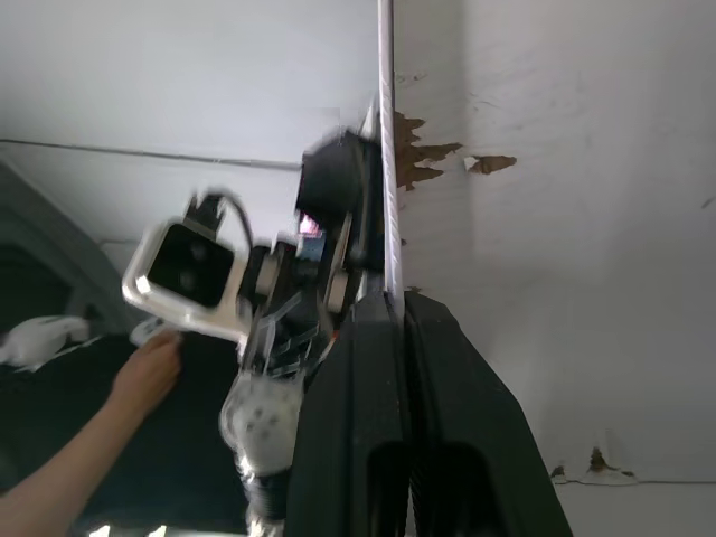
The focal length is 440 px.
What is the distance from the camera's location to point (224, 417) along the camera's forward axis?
0.301 metres

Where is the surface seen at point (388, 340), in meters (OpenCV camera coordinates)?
(0.006, 0.012, 0.074)

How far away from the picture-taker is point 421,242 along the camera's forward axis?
0.387ft

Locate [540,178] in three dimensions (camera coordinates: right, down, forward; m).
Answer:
(0.051, -0.024, 0.120)

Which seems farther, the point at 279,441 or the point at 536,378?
the point at 279,441

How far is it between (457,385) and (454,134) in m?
0.075

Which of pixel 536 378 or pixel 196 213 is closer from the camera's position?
pixel 536 378

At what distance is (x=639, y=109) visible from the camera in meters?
0.121

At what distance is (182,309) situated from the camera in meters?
0.225

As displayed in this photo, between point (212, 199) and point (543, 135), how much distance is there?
18.7cm

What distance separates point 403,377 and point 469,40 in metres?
0.098

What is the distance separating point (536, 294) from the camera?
0.393 feet

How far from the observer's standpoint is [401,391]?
68 millimetres

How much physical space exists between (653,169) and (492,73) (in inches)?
1.98

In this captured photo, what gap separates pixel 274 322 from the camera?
0.209 m

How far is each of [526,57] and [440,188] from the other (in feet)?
0.144

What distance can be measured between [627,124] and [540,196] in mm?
33

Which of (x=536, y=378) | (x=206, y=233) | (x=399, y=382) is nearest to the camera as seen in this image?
(x=399, y=382)

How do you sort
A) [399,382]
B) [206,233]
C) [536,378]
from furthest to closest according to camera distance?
[206,233] > [536,378] > [399,382]

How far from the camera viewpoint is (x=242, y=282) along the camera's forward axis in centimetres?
22.5

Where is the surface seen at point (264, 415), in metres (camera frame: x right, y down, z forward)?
(-0.058, 0.097, 0.289)

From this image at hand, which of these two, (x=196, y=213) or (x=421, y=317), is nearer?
(x=421, y=317)

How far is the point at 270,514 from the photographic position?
314mm
